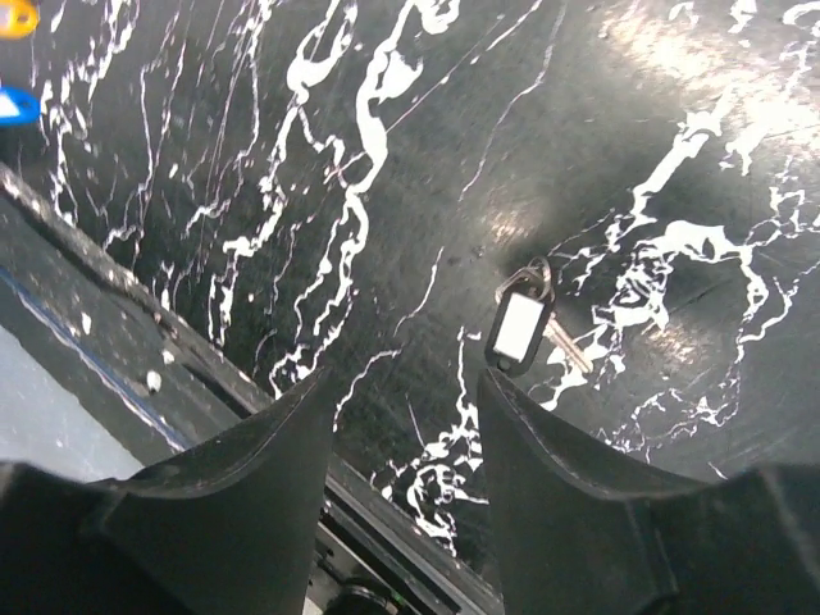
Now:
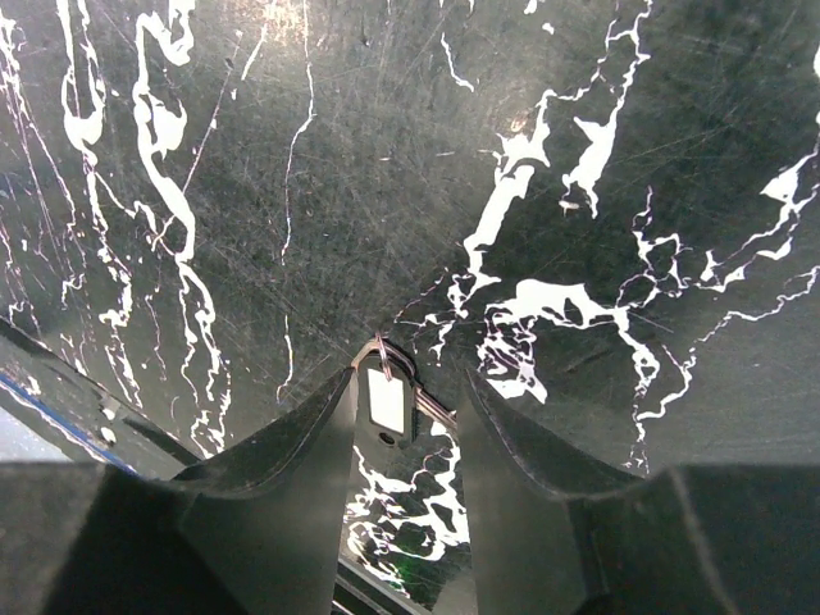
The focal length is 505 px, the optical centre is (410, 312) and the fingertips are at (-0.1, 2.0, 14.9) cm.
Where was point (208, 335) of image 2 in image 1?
[346, 265]
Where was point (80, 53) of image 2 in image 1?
[340, 13]
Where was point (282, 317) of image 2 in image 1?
[438, 248]
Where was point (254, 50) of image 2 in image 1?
[508, 30]
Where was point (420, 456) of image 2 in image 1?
[528, 386]
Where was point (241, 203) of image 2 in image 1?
[442, 145]
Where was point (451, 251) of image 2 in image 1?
[620, 196]
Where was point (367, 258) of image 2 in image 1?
[543, 198]
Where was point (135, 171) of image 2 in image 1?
[344, 111]
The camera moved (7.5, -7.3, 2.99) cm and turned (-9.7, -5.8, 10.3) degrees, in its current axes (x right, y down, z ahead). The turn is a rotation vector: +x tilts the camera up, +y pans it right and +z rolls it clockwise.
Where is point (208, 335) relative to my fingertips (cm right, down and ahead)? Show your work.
In image 1: (346, 265)
Lens distortion: small
Corrected for the turn = (346, 265) rotated by (9.7, 5.8, -10.3) degrees = (381, 186)
Disparity in x = 381 - 208 = 173 px
Pixels from centre = 381 - 410 = -29 px
Depth = (focal length * move right - pixels from centre * move ahead) / disparity = (505 * 7.5 - (-29) * 2.99) / 173 = (3787.5 - (-86.71)) / 173 = 3874.21 / 173 = 22.4 cm
Right of the camera = (x - centre x) * depth / focal length = (208 - 410) * 22.4 / 505 = -9.0 cm
Down from the camera = (y - centre y) * depth / focal length = (335 - 312) * 22.4 / 505 = 1.0 cm
From the fingertips = (right, down, depth) - fingertips = (-9.0, 1.0, 22.4) - (-0.1, 2.0, 14.9) = (-8.9, -1.0, 7.5) cm
Between the fingers? no
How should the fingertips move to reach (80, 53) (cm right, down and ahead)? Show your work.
In image 1: (340, 13)
Lens distortion: small
Corrected for the turn = (340, 13) rotated by (9.7, 5.8, -10.3) degrees = (320, -95)
Disparity in x = 320 - 80 = 240 px
Pixels from centre = 320 - 410 = -90 px
Depth = (focal length * move right - pixels from centre * move ahead) / disparity = (505 * 7.5 - (-90) * 2.99) / 240 = (3787.5 - (-269.1)) / 240 = 4056.6 / 240 = 16.9 cm
Right of the camera: about -11.3 cm
Down from the camera: about -8.8 cm
From the fingertips = (right, down, depth) - fingertips = (-11.3, -8.8, 16.9) - (-0.1, 2.0, 14.9) = (-11.2, -10.8, 2.0) cm
Between the fingers? no
